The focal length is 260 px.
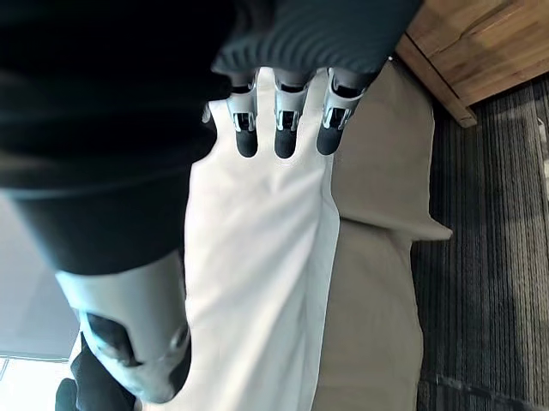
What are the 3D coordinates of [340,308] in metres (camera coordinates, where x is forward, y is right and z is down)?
(0.343, 0.096, 0.124)

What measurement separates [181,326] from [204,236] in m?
0.245

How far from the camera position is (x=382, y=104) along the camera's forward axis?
50.1 centimetres

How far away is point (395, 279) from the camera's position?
0.429 metres

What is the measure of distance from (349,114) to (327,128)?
1.4 cm

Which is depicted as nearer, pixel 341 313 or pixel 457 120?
pixel 341 313

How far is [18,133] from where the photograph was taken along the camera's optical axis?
0.041 m

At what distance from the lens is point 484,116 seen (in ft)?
2.105

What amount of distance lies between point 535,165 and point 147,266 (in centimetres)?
75.9

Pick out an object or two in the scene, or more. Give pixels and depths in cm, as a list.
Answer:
- beige bed skirt [370,300]: 37.5 cm

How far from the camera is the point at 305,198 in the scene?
30.8 cm

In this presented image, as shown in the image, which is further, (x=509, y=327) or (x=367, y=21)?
(x=509, y=327)

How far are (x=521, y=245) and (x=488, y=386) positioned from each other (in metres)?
0.279

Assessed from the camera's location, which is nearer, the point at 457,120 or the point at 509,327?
the point at 509,327

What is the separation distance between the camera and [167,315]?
0.069m

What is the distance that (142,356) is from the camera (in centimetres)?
6.7

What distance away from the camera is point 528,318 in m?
0.465

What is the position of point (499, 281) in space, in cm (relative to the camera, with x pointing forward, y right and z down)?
(51.6, 46.6, 13.2)
